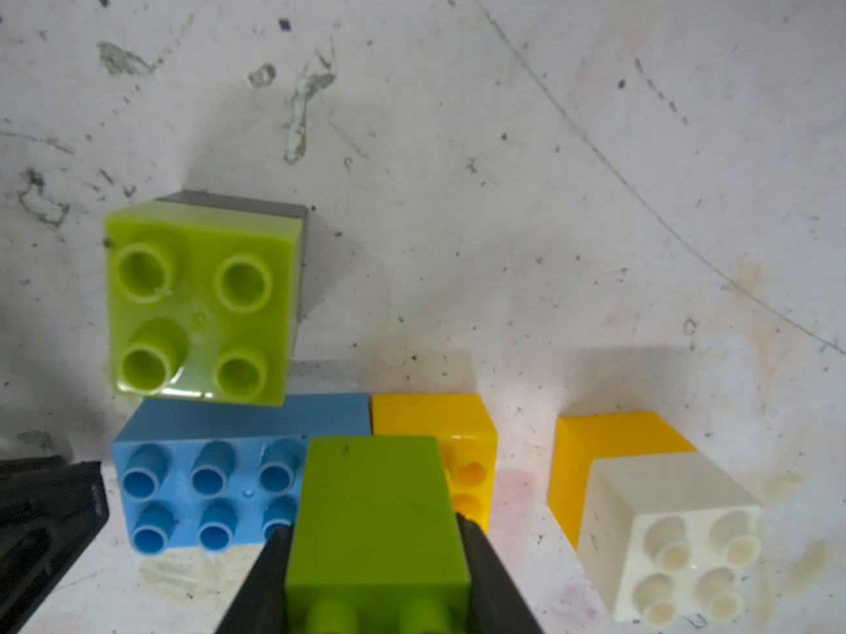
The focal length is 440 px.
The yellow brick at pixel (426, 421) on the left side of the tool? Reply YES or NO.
NO
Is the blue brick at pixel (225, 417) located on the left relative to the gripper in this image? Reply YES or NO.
YES
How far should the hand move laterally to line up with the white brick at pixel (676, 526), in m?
It comes to 0.069 metres to the right.
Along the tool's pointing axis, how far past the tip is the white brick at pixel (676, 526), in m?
About 0.006 metres, forward only.
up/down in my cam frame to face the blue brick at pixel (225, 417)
Should be up.
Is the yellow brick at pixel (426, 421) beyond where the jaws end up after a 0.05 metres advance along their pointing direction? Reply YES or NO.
NO
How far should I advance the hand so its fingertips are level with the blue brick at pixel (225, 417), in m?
Estimated 0.024 metres.
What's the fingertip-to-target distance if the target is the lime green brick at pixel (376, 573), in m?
0.014 metres, roughly.
